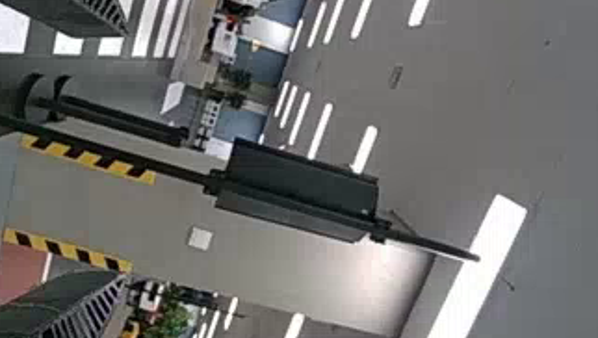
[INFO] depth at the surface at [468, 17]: 315 centimeters
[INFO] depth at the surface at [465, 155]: 273 centimeters
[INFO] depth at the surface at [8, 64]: 180 centimeters
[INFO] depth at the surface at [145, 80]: 455 centimeters
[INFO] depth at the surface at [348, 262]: 260 centimeters
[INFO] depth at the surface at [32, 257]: 302 centimeters
